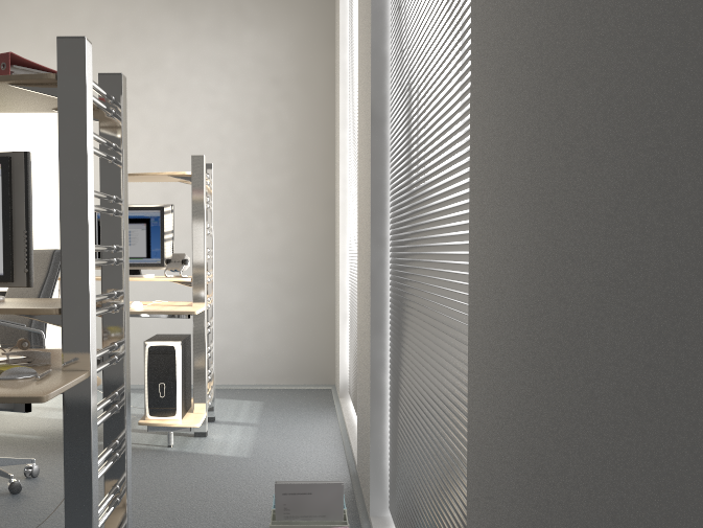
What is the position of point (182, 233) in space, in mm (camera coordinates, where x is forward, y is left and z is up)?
(6931, 1276, 228)

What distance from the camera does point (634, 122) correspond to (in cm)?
72

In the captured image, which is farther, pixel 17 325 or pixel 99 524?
pixel 17 325

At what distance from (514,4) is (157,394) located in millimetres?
4035

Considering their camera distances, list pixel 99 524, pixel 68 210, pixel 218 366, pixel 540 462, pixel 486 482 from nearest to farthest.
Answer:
pixel 540 462, pixel 486 482, pixel 68 210, pixel 99 524, pixel 218 366

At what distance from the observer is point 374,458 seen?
341cm

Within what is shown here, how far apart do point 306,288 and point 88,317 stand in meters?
4.70

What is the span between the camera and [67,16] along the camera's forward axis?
6.87m

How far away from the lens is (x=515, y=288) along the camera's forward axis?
110 cm

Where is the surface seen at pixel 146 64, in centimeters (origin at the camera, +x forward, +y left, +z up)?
(690, 153, 149)

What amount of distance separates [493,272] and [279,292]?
5.80 meters

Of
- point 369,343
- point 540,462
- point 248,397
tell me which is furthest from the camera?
point 248,397

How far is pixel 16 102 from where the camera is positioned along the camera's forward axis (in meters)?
2.62

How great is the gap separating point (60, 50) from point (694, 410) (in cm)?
202

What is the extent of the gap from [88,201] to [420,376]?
98cm

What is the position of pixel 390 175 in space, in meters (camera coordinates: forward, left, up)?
(3.40, -0.14, 0.32)

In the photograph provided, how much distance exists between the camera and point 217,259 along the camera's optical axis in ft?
22.8

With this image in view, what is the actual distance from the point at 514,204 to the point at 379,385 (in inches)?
92.9

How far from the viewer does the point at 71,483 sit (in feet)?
7.53

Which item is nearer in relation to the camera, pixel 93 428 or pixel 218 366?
pixel 93 428

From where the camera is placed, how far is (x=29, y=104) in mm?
2644

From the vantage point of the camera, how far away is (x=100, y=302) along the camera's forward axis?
9.04ft

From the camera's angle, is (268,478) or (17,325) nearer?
(17,325)
